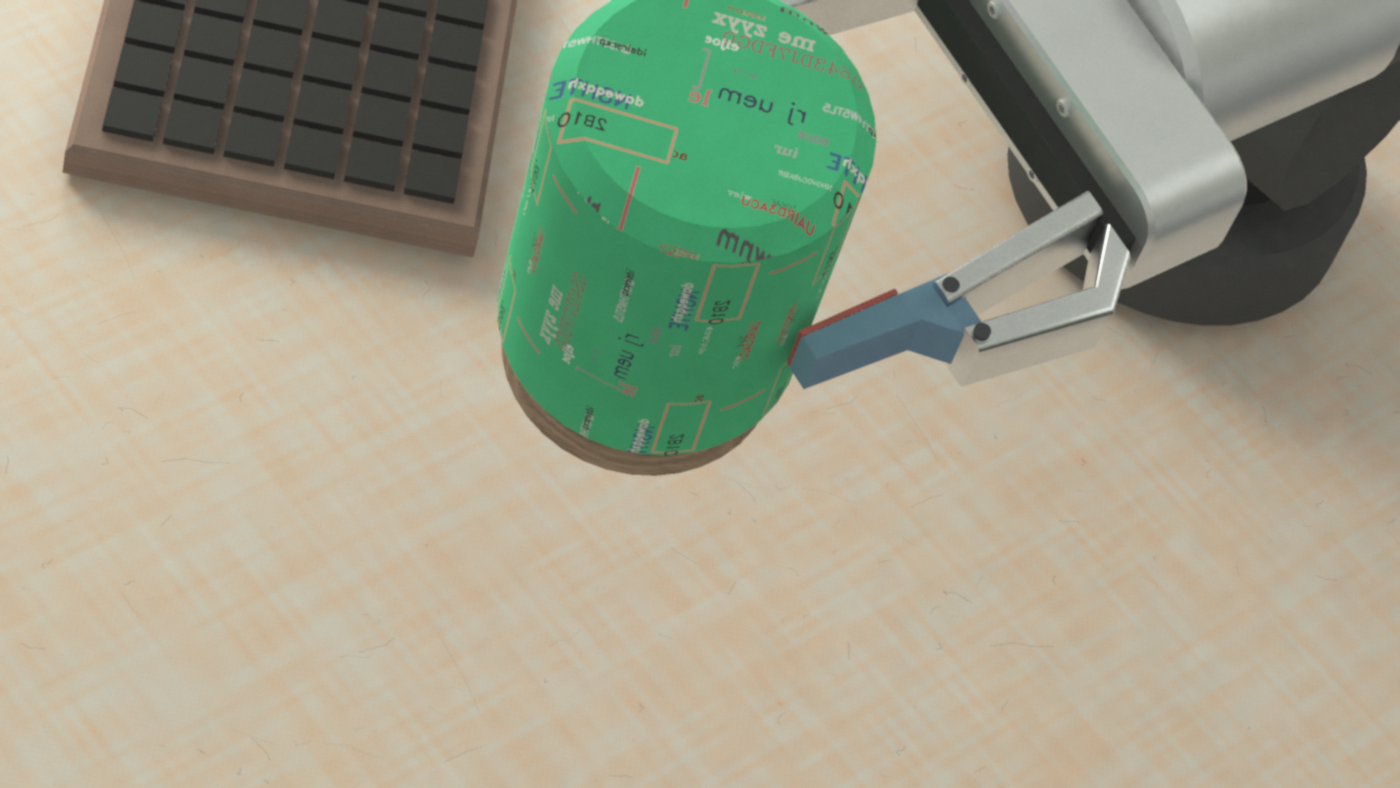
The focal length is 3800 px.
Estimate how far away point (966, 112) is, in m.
1.280
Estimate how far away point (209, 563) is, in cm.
110.5
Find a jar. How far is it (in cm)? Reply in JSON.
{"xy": [678, 226], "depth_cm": 90.2}
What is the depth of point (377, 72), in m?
1.211
